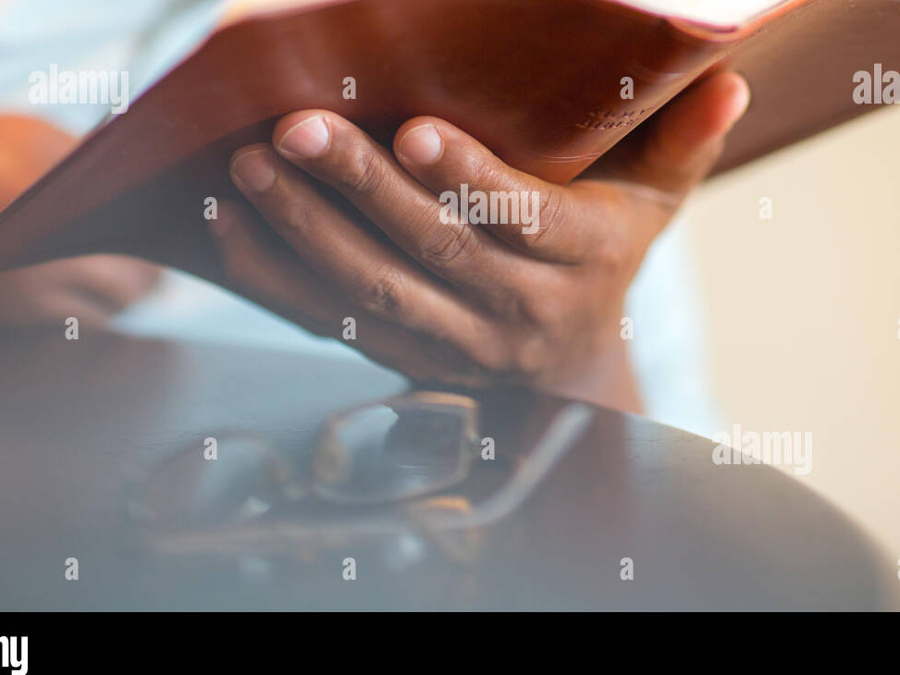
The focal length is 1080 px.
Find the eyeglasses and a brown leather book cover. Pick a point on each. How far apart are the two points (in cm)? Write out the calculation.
Eyeglasses: pixel (343, 482), depth: about 29.8 cm
Brown leather book cover: pixel (481, 81), depth: about 27.2 cm
Gap in the image plane: about 11.3 cm
Depth gap = 29.8 - 27.2 = 2.6 cm
Distance = sqrt(gap in the image plane^2 + depth gap^2) = sqrt(11.3^2 + 2.6^2) = 11.6 cm
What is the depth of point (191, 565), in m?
0.259
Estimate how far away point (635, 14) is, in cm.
24.0
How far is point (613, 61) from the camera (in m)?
0.257
